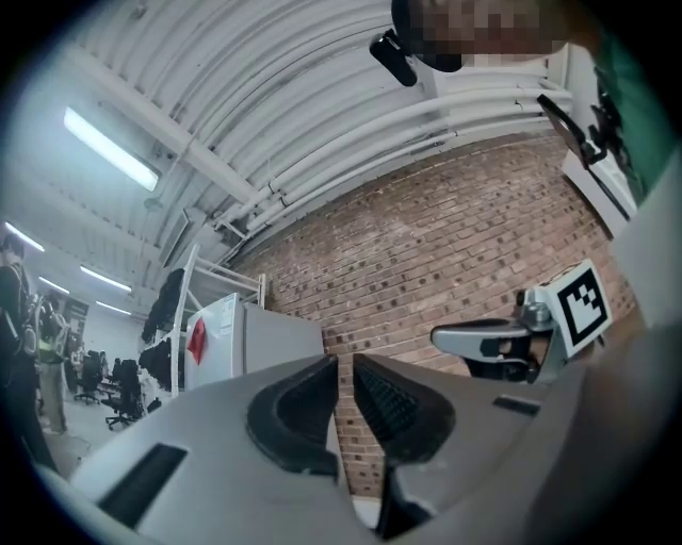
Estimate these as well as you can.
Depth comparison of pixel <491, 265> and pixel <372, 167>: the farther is pixel <372, 167>.
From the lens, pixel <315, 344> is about 803 millimetres away.
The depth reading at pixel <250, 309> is 528 millimetres.
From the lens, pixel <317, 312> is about 1035 millimetres away.
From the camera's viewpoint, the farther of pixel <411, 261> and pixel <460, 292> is pixel <411, 261>.
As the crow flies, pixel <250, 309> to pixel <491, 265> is 1134 millimetres.
